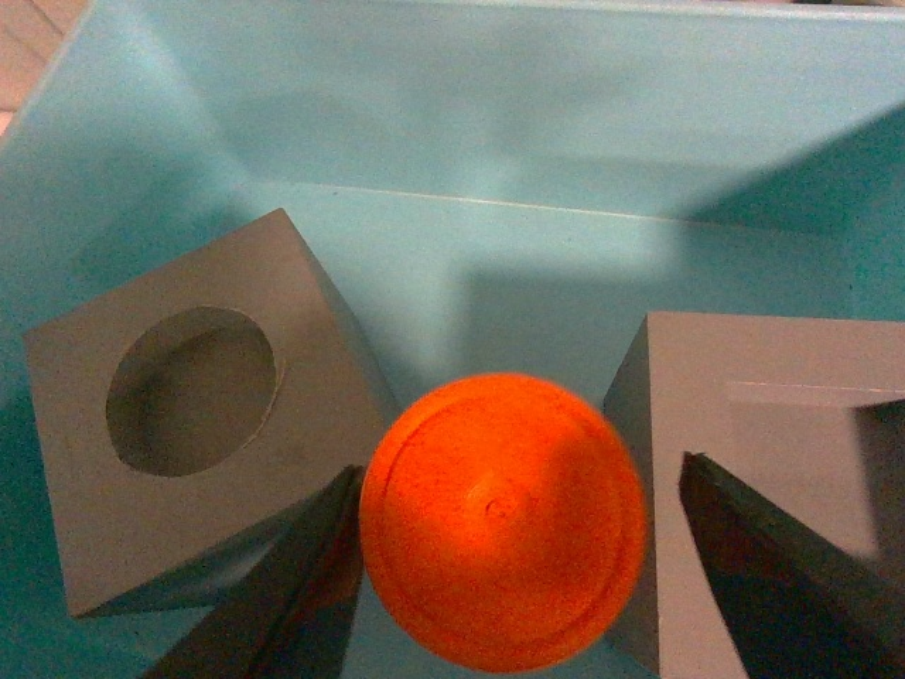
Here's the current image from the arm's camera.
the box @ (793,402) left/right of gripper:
right
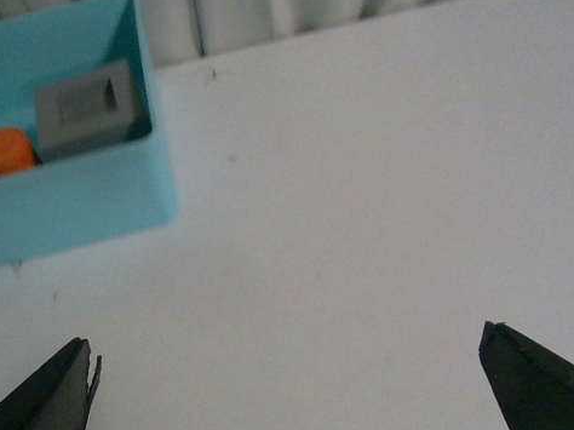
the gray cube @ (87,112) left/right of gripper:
left
